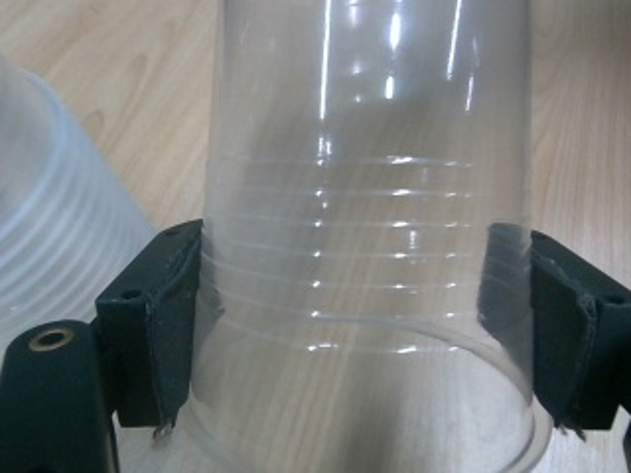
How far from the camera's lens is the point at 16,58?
264 millimetres

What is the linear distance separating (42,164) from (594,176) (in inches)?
8.34

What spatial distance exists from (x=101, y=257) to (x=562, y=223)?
17.7 cm

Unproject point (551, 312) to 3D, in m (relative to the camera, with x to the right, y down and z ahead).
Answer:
(0.036, 0.012, 0.066)

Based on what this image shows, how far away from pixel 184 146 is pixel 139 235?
9.2 centimetres

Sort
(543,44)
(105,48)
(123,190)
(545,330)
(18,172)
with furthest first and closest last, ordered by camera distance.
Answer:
(105,48)
(543,44)
(123,190)
(18,172)
(545,330)

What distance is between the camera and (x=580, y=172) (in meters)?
0.20

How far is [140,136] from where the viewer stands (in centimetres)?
22.2

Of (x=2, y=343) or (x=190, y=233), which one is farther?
(x=2, y=343)

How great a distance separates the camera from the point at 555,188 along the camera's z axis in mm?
192

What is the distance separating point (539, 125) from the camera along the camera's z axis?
210 millimetres

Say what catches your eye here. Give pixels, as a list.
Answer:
- clear plastic cup (369, 198)

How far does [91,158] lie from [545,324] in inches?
4.44

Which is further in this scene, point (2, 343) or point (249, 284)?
point (2, 343)

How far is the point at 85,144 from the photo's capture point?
113 mm

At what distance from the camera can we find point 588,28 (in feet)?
0.81

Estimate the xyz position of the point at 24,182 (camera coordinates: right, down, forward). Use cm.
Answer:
(-6.2, -1.2, 8.9)

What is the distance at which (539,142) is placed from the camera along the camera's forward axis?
20.4 cm
